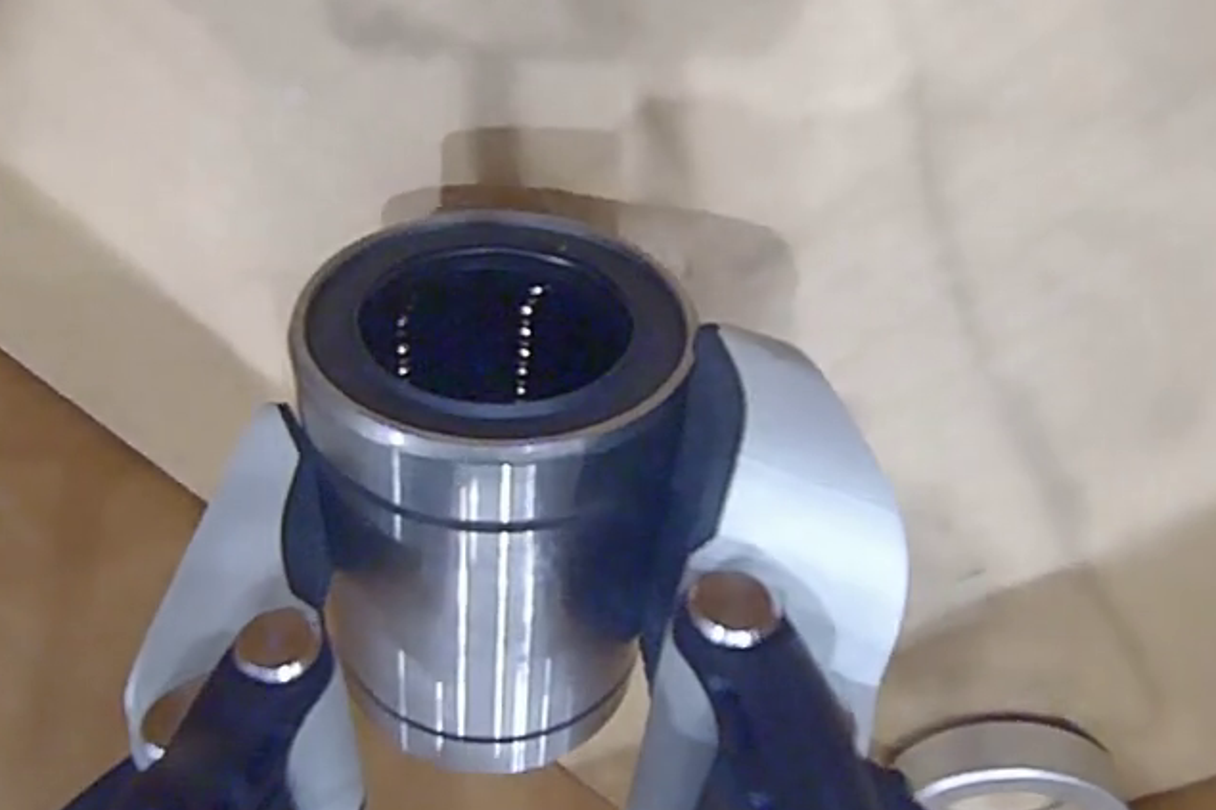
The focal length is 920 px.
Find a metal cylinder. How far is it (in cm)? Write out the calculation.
Pixel: (485, 370)
Opposite edges: (428, 756), (510, 215)
Span in the image = √((510 − 428)² + (756 − 215)²) = 547 px
Real span ≈ 7.2 cm
Distance from the camera = focal length × real span / span in the image = 920 × 7.2 / 547 = 12.1 cm
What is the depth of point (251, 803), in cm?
7.8
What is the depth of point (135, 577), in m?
0.181
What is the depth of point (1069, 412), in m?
0.151
